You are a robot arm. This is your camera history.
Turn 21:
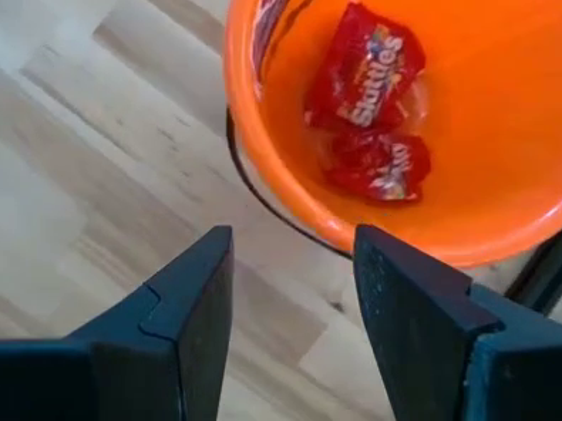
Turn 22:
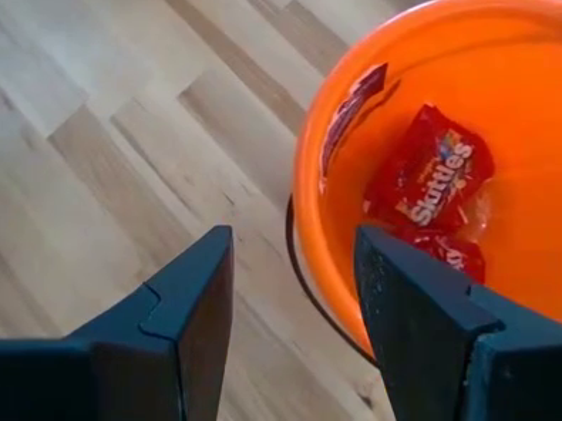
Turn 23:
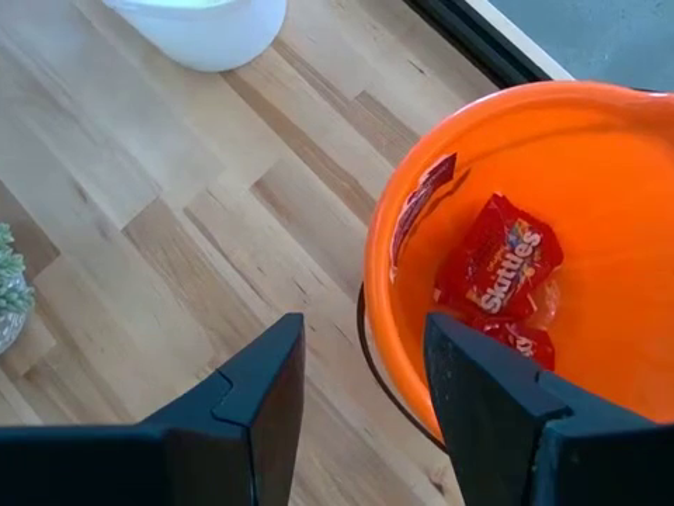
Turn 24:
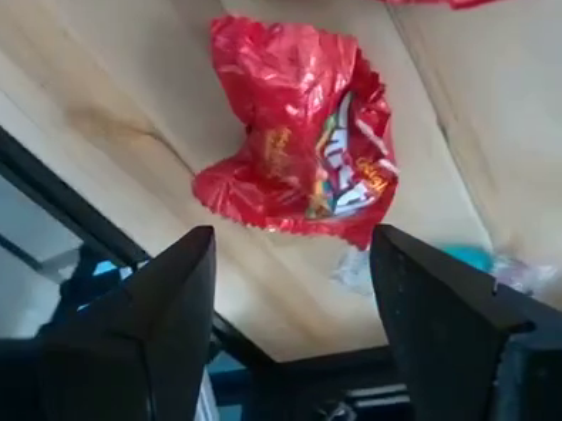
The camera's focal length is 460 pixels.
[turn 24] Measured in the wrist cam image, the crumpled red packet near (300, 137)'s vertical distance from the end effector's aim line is 2 cm up.
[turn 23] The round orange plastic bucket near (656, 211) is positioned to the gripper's right.
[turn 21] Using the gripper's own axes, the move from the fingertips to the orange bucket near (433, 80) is 10 cm to the right, 0 cm up and 20 cm forward.
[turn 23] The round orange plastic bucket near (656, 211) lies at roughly 22 cm from the camera.
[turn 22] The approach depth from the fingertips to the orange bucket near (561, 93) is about 12 cm.
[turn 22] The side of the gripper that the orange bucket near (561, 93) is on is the right.
